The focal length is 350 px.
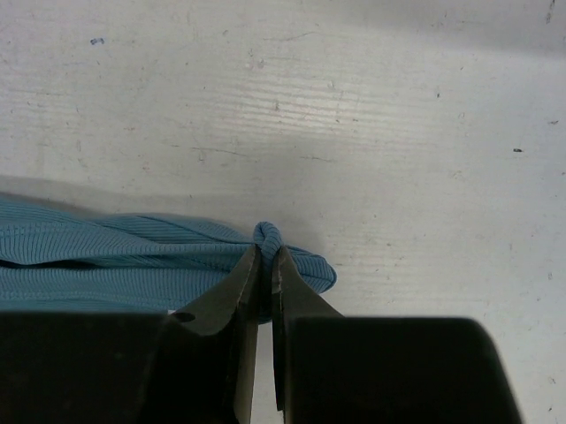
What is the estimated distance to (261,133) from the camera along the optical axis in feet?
0.590

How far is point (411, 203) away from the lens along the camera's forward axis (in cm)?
18.5

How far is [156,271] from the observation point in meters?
0.170

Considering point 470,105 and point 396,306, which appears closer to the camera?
point 470,105

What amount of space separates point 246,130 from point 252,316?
0.337ft

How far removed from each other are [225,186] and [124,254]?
61 millimetres

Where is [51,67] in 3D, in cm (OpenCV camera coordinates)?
(-11.9, -7.7, 17.5)

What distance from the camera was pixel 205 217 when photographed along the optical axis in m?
0.189

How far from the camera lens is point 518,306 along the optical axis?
0.195 meters

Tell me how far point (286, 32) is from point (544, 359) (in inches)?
9.18

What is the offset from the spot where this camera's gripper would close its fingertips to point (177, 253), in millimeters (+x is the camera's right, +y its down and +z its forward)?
(-45, 1, 18)

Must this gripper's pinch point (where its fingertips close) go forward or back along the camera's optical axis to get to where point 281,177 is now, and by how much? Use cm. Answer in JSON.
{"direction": "forward", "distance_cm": 3.4}

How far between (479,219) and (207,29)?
0.173m

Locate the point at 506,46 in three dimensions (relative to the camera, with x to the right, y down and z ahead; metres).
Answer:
(0.110, -0.084, 0.169)

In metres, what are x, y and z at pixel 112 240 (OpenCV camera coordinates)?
(-0.083, 0.011, 0.168)

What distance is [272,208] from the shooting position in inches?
7.36

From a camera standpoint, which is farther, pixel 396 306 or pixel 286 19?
pixel 396 306

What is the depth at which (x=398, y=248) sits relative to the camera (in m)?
0.190

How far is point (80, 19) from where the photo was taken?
0.171m

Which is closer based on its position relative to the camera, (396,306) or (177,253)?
(177,253)

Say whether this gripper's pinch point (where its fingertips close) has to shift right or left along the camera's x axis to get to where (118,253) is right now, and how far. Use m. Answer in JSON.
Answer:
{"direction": "left", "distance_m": 0.073}

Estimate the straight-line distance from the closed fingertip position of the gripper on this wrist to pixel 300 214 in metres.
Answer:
0.045

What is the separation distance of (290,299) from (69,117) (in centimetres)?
16.3

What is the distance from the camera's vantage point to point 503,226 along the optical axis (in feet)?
0.611

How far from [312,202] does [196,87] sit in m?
0.084
